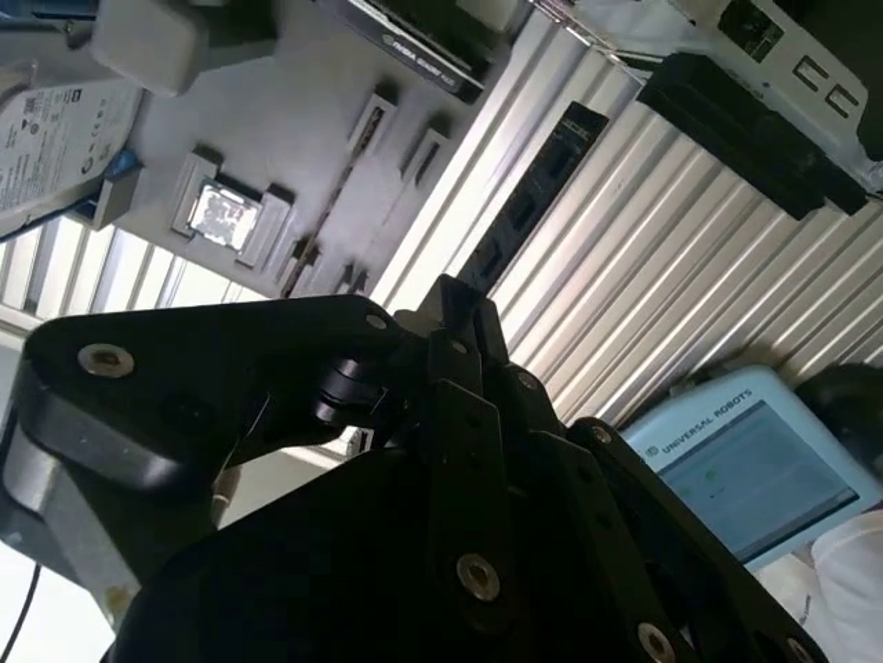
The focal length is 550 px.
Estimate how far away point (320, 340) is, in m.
0.099
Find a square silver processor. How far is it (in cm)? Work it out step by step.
Location: (225, 214)
Edge pixels: (196, 202), (251, 230)
Span in the image = sqrt((251 - 196)^2 + (230 - 202)^2) = 62 px
True span: about 3.6 cm
Depth = focal length * true span / span in the image = 550 * 3.6 / 62 = 31.9 cm
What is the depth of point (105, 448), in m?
0.065
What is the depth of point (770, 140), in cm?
19.4
